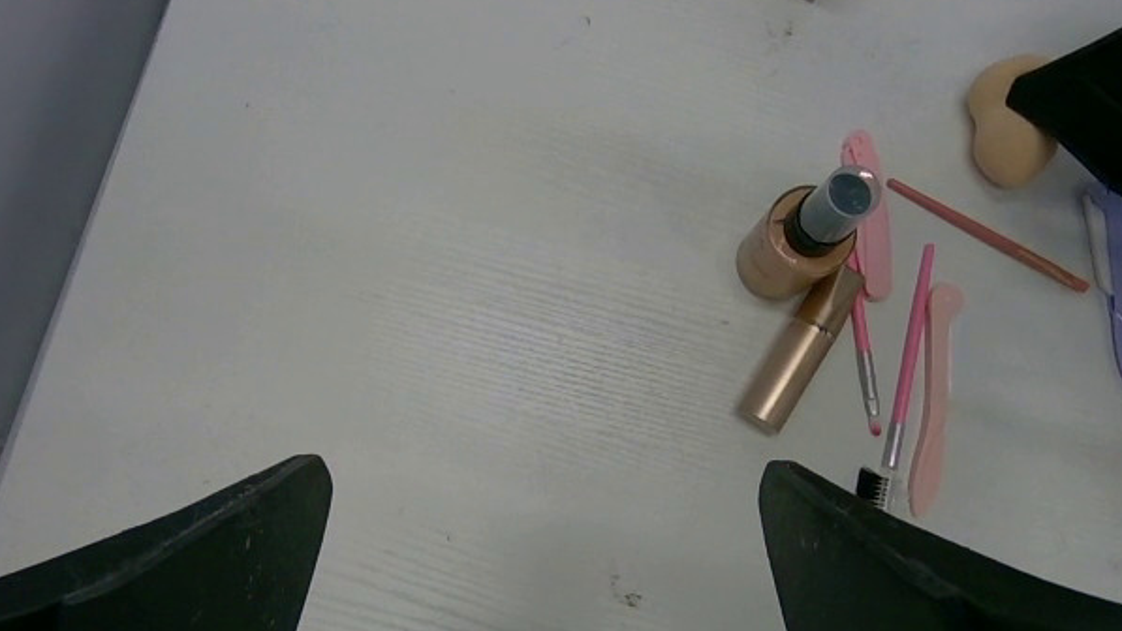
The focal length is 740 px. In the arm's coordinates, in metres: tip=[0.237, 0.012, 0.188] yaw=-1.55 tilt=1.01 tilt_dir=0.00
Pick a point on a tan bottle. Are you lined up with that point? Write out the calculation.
Tan bottle: at (801, 241)
Going straight down, the gripper lands at: (546, 477)
Error right in the image ~ 0.094 m
Error up in the image ~ 0.087 m
Image right, in the arm's axes = (cos(yaw), sin(yaw)) = (cos(-1.55), sin(-1.55)) = (0.021, -1.000)
Image up, in the arm's axes = (-sin(yaw), cos(yaw)) = (1.000, 0.021)
Move = error right * image right + error up * image up = 0.094 * (0.021, -1.000) + 0.087 * (1.000, 0.021) = (0.089, -0.092) m
New position = tip + move = (0.237, 0.012) + (0.089, -0.092) = (0.326, -0.080) m
Length of the move = sqrt(0.089**2 + (-0.092)**2) = 0.128 m
Lined up (within 0.02 m)? 0.128 >= 0.02, so no
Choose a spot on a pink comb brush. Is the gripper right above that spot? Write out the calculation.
Pink comb brush: at (882, 481)
Going straight down, the gripper lands at: (546, 477)
Error right in the image ~ 0.149 m
Error up in the image ~ -0.001 m
Image right, in the arm's axes = (cos(yaw), sin(yaw)) = (cos(-1.55), sin(-1.55)) = (0.021, -1.000)
Image up, in the arm's axes = (-sin(yaw), cos(yaw)) = (1.000, 0.021)
Move = error right * image right + error up * image up = 0.149 * (0.021, -1.000) + (-0.001) * (1.000, 0.021) = (0.002, -0.149) m
New position = tip + move = (0.237, 0.012) + (0.002, -0.149) = (0.239, -0.137) m
Length of the move = sqrt(0.002**2 + (-0.149)**2) = 0.149 m
Lined up (within 0.02 m)? 0.149 >= 0.02, so no
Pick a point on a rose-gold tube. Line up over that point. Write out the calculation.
Rose-gold tube: at (794, 359)
Going straight down, the gripper lands at: (546, 477)
Error right in the image ~ 0.105 m
Error up in the image ~ 0.050 m
Image right, in the arm's axes = (cos(yaw), sin(yaw)) = (cos(-1.55), sin(-1.55)) = (0.021, -1.000)
Image up, in the arm's axes = (-sin(yaw), cos(yaw)) = (1.000, 0.021)
Move = error right * image right + error up * image up = 0.105 * (0.021, -1.000) + 0.050 * (1.000, 0.021) = (0.052, -0.104) m
New position = tip + move = (0.237, 0.012) + (0.052, -0.104) = (0.289, -0.092) m
Length of the move = sqrt(0.052**2 + (-0.104)**2) = 0.116 m
Already lined up (within 0.02 m)? 0.116 >= 0.02, so no
